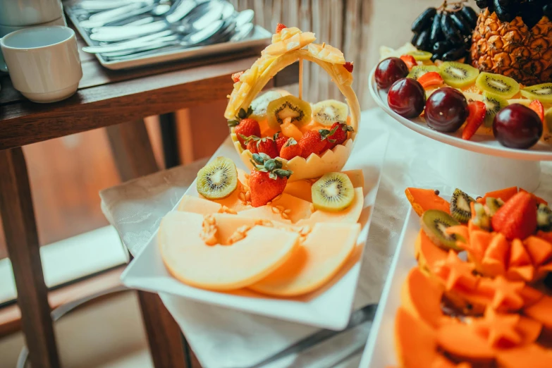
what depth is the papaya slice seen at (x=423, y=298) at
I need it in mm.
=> about 598 millimeters
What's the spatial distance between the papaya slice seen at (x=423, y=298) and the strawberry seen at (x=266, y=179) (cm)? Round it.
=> about 22 centimeters
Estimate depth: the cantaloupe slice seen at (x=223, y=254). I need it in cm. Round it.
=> about 65 centimeters
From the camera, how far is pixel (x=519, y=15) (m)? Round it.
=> about 0.80 meters
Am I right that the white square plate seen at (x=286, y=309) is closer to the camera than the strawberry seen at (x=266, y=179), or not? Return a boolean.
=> true
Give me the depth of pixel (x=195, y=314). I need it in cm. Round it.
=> about 67 centimeters
